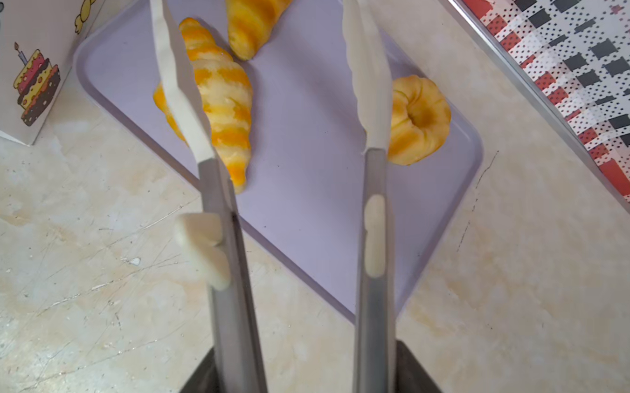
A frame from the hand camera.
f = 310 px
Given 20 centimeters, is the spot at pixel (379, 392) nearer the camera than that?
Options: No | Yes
Yes
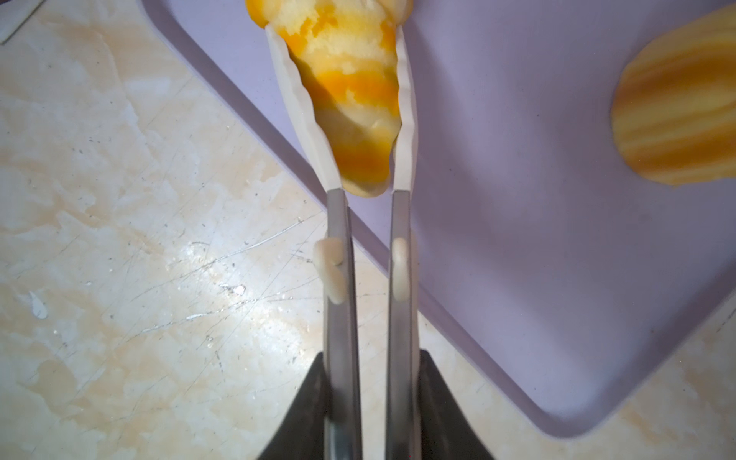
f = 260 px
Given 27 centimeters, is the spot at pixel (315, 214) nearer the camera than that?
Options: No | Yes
Yes
